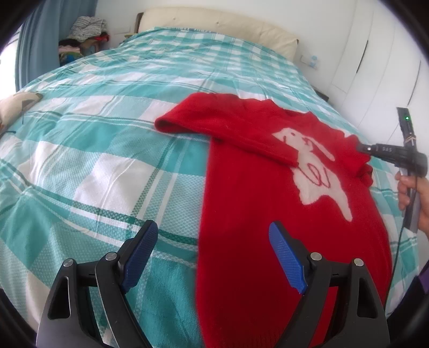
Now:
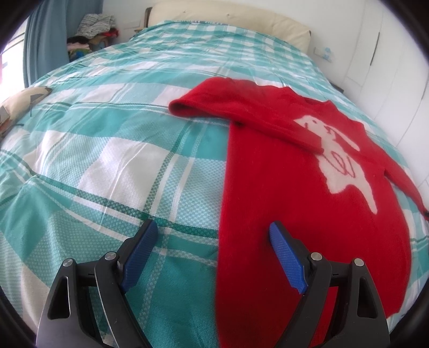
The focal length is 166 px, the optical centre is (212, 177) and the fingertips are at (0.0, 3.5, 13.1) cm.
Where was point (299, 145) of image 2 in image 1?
[275, 159]
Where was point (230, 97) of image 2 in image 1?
[212, 113]
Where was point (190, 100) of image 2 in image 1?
[174, 118]
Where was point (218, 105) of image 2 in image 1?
[200, 122]
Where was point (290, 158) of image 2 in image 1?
[265, 173]
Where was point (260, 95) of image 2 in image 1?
[241, 109]
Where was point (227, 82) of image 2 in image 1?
[210, 98]
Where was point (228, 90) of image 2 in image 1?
[210, 106]
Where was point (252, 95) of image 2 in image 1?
[233, 110]
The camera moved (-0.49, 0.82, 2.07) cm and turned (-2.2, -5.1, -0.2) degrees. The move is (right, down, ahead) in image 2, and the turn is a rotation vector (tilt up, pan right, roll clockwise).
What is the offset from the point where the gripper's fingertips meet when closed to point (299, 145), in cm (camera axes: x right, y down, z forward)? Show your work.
Match in image 1: (275, 159)
Lens distortion: too large to triangulate
Depth by eye ≈ 19.5 cm
Right of the camera ≈ 11.4 cm
Down from the camera ≈ -4.2 cm
Offset = (right, down, depth) - fingertips = (11.4, -4.2, 19.5) - (0.0, 3.5, 13.1) = (11.4, -7.7, 6.4) cm
Between the fingers? no
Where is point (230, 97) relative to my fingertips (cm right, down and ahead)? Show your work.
Match in image 1: (212, 113)
Lens distortion: small
Corrected for the turn = (212, 113) rotated by (2.2, 5.1, 0.2) degrees = (227, 105)
Shift in y = 105 - 97 = 8 px, too small to triangulate
Depth by eye ≈ 23.7 cm
Right of the camera ≈ 2.9 cm
Down from the camera ≈ -12.6 cm
Offset = (right, down, depth) - fingertips = (2.9, -12.6, 23.7) - (0.0, 3.5, 13.1) = (2.9, -16.1, 10.6) cm
Between the fingers? no
